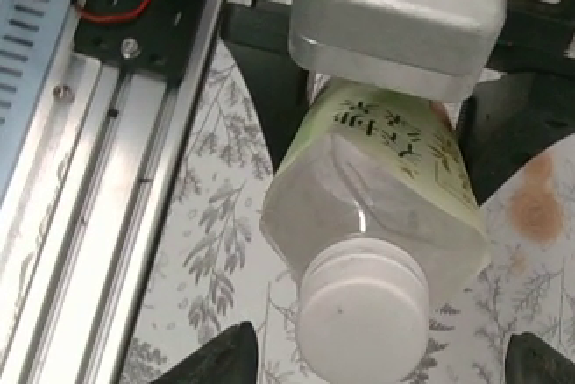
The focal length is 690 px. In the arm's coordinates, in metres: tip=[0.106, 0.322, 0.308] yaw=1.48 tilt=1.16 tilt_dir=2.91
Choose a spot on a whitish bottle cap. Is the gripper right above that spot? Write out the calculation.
Whitish bottle cap: pixel (363, 318)
Spot straight below the gripper: (377, 348)
Offset right in the picture ≈ -0.005 m
Offset up in the picture ≈ 0.007 m
Picture right, in the arm's axes = (cos(yaw), sin(yaw)) = (cos(1.48), sin(1.48)) = (0.091, 0.996)
Picture up, in the arm's axes = (-sin(yaw), cos(yaw)) = (-0.996, 0.091)
Move = offset right * picture right + offset up * picture up = -0.005 * (0.091, 0.996) + 0.007 * (-0.996, 0.091) = (-0.007, -0.004) m
New position = tip + move = (0.106, 0.322) + (-0.007, -0.004) = (0.099, 0.318) m
Distance to move = sqrt((-0.007)^2 + (-0.004)^2) = 0.008 m
Lined up (within 0.02 m)? 0.008 < 0.02, so yes
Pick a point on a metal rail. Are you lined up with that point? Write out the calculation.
Metal rail: pixel (35, 190)
Spot straight below the gripper: (377, 348)
Offset right in the picture ≈ -0.129 m
Offset up in the picture ≈ 0.130 m
Picture right, in the arm's axes = (cos(yaw), sin(yaw)) = (cos(1.48), sin(1.48)) = (0.091, 0.996)
Picture up, in the arm's axes = (-sin(yaw), cos(yaw)) = (-0.996, 0.091)
Move = offset right * picture right + offset up * picture up = -0.129 * (0.091, 0.996) + 0.130 * (-0.996, 0.091) = (-0.141, -0.117) m
New position = tip + move = (0.106, 0.322) + (-0.141, -0.117) = (-0.035, 0.205) m
Distance to move = sqrt((-0.141)^2 + (-0.117)^2) = 0.183 m
Lined up (within 0.02 m)? 0.183 >= 0.02, so no
